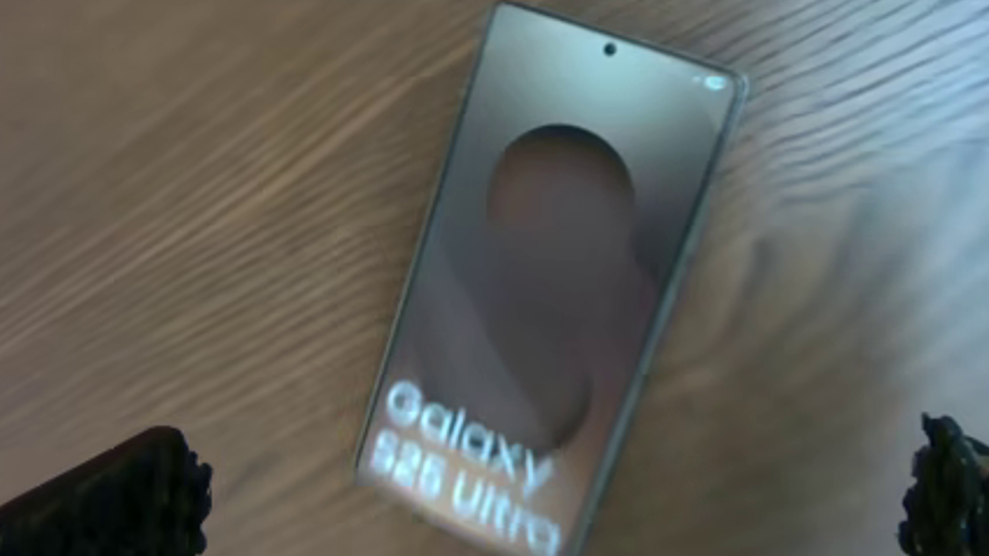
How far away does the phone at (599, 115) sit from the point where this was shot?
about 21.6 centimetres
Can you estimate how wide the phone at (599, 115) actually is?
about 7.9 centimetres
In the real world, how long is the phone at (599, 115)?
about 16.2 centimetres
